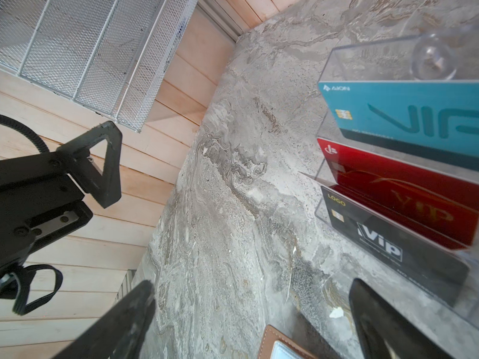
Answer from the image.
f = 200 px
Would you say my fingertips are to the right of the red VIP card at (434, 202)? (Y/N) N.
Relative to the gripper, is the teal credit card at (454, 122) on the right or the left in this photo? right
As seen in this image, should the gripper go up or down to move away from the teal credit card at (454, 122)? down
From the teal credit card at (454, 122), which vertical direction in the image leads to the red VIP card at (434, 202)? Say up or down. down
